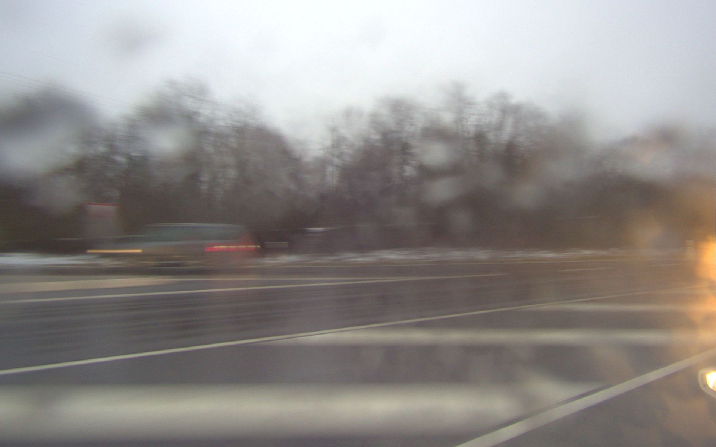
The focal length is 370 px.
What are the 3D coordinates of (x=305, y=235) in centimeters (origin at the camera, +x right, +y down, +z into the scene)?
(-330, 56, 2195)

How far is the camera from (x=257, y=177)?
67.3 feet

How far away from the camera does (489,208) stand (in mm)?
24502

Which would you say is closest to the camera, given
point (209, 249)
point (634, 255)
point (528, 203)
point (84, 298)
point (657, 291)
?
point (84, 298)

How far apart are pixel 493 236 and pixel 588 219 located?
7.83 metres

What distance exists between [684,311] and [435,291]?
1632 cm

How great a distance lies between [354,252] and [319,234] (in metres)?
2.93

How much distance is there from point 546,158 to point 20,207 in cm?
3303

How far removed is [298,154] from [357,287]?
45.0 feet

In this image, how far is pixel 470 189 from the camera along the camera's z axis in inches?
916

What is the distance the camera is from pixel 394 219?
23.6m

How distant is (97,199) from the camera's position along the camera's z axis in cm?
1644

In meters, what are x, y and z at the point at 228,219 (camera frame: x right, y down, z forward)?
(-7.52, -0.39, 20.90)

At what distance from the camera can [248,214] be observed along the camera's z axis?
68.3 feet

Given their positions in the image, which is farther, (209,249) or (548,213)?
(548,213)

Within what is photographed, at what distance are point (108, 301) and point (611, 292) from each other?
11.3 meters

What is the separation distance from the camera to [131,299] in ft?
24.2

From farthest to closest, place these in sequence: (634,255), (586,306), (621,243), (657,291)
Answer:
1. (621,243)
2. (634,255)
3. (657,291)
4. (586,306)

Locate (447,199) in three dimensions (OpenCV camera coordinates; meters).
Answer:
(5.38, -1.56, 22.70)

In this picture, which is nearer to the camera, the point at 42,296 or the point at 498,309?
the point at 498,309

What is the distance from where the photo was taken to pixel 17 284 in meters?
7.73

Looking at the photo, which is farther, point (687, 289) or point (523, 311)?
point (687, 289)

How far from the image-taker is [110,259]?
19827mm
